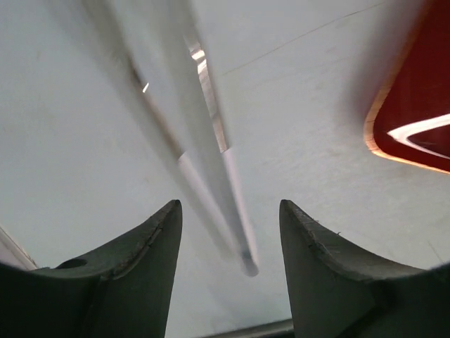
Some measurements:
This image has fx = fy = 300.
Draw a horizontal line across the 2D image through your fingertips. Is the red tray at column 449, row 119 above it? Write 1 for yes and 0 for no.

1

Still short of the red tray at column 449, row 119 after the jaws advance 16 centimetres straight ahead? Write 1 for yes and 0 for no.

0

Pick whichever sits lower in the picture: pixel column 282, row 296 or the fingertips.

pixel column 282, row 296

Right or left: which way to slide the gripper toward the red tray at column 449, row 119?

right

